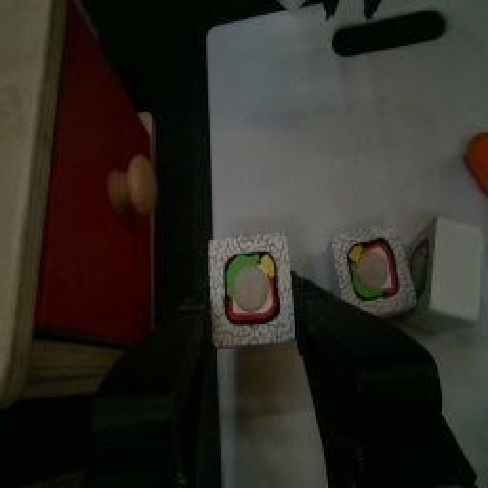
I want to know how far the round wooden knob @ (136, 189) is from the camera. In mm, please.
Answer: Looks like 143 millimeters.
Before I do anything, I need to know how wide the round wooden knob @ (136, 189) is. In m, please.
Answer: It measures about 0.023 meters.
